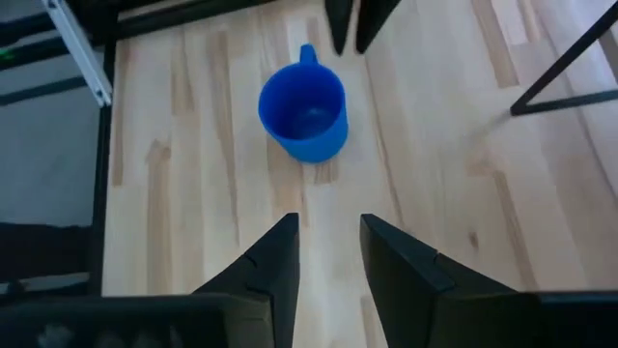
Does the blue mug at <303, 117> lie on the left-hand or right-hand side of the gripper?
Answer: left
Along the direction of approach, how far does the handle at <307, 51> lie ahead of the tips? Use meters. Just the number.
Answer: 0.258
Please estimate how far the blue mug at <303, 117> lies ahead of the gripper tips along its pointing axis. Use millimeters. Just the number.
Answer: 288
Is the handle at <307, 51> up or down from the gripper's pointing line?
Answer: up
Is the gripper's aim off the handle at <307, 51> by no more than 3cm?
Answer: no
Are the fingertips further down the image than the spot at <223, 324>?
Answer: no
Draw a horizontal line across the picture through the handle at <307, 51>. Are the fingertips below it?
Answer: yes
